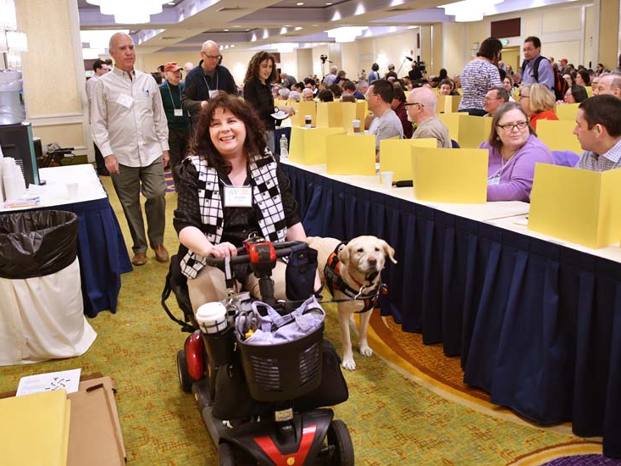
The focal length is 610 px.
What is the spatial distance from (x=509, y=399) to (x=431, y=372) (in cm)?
44

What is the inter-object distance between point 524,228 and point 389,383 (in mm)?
904

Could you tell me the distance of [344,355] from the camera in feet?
9.58

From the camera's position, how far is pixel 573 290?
2215 millimetres

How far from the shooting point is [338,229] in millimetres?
3915

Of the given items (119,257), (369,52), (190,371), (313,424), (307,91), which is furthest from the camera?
(369,52)

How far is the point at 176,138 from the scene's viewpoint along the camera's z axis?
21.6ft

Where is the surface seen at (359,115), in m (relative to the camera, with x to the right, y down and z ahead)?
(0.73, -1.74, 9.07)

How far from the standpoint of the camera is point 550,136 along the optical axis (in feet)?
13.7

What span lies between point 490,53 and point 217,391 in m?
4.53

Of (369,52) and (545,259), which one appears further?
(369,52)

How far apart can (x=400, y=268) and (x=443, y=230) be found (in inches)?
19.1

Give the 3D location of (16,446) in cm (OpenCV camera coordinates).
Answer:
(-86, 62, 179)

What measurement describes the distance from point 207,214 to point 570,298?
54.1 inches

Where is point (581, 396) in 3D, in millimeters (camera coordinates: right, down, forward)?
(982, 591, 2211)

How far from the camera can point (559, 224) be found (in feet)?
7.54

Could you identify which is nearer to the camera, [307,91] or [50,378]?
[50,378]

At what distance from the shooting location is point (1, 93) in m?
4.17

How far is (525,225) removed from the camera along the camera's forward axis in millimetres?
2498

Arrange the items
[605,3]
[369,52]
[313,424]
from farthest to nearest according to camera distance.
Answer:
[369,52] → [605,3] → [313,424]

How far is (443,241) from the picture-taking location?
2.93 m

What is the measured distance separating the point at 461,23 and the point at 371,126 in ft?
60.9

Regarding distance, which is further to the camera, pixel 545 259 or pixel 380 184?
pixel 380 184
